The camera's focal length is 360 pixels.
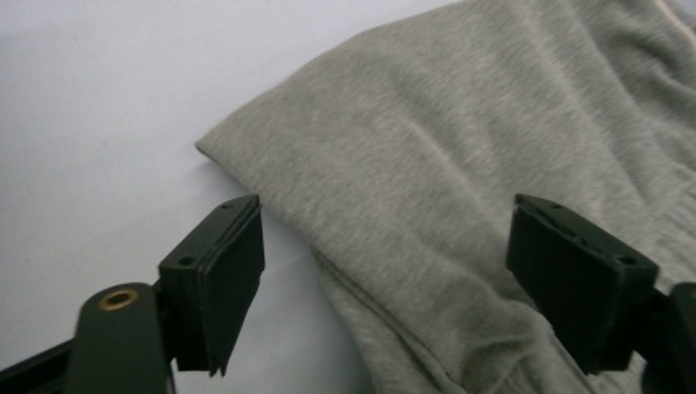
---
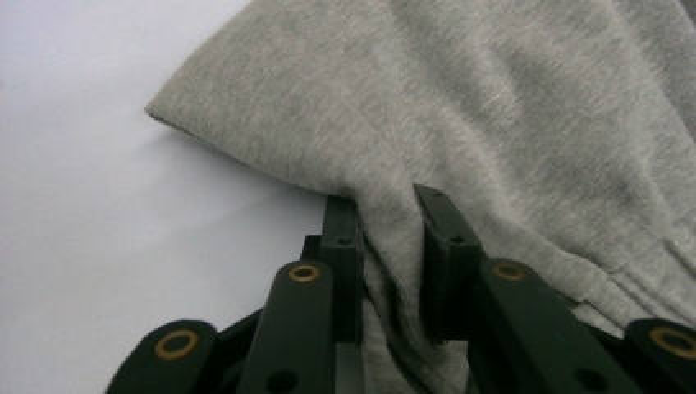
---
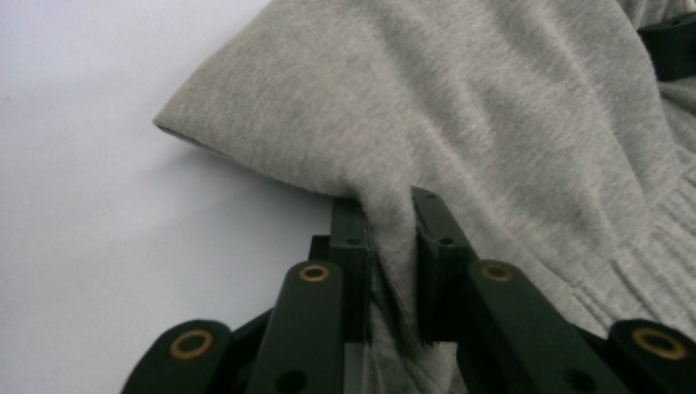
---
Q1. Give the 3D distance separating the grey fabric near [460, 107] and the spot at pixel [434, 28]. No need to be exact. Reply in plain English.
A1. About 32 mm apart.

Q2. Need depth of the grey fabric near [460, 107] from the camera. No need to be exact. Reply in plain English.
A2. Roughly 111 mm from the viewpoint.

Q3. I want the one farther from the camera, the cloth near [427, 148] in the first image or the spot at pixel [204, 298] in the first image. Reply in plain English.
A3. The cloth near [427, 148] in the first image is further.

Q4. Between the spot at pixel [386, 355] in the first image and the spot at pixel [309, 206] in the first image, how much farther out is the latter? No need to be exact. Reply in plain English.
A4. It's 30 mm farther away.

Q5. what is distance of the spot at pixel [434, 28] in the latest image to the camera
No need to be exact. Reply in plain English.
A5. The depth is 121 mm.

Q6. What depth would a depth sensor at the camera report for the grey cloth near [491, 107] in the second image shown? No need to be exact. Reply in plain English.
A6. About 99 mm from the camera.

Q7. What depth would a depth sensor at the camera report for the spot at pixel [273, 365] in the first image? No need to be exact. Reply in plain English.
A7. The depth is 122 mm.

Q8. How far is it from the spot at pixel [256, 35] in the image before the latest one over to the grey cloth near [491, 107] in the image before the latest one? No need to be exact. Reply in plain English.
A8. Straight line: 67 mm.

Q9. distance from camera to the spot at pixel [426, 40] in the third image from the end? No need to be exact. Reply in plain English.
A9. Roughly 178 mm.

